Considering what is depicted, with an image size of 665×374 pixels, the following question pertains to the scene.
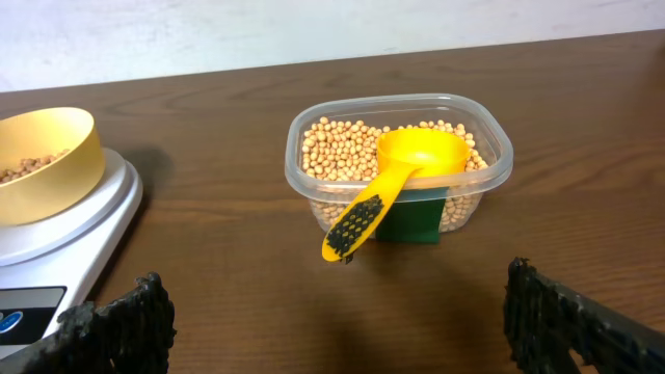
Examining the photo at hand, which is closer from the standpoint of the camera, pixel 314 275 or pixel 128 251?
pixel 314 275

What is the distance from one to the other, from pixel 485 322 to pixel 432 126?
0.159m

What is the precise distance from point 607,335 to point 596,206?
27.7cm

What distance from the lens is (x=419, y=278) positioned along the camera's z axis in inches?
9.52

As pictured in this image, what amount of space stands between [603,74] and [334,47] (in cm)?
38.4

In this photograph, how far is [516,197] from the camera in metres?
0.293

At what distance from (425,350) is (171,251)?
0.209 metres

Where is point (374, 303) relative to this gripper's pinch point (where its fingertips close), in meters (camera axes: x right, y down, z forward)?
(0.031, 0.046, 0.135)

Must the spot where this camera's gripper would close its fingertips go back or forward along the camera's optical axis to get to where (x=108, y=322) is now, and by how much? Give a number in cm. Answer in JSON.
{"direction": "back", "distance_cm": 2.3}

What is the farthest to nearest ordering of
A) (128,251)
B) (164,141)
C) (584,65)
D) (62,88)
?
(62,88)
(584,65)
(164,141)
(128,251)

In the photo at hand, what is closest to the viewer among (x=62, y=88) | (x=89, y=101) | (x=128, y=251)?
(x=128, y=251)

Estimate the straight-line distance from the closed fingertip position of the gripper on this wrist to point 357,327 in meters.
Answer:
0.138

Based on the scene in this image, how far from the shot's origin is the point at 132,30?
20.64 inches

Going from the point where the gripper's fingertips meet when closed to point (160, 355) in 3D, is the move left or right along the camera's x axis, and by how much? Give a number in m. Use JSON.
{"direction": "left", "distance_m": 0.044}

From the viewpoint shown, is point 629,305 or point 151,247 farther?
point 151,247

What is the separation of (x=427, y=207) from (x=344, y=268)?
77 millimetres

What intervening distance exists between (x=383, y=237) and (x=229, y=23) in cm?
43.7

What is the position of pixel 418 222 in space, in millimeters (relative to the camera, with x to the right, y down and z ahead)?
(65, 27, 245)

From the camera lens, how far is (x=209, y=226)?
0.298m

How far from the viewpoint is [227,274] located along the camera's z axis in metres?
0.258

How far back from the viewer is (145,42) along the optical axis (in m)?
0.536

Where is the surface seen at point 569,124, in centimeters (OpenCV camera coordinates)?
(26.7, -6.8, 37.1)

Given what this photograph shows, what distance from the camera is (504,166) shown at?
0.699 feet

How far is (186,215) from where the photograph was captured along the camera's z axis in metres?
0.310

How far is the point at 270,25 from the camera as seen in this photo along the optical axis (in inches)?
20.70

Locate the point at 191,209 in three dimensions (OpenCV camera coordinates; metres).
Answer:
(-0.130, 0.023, 0.317)
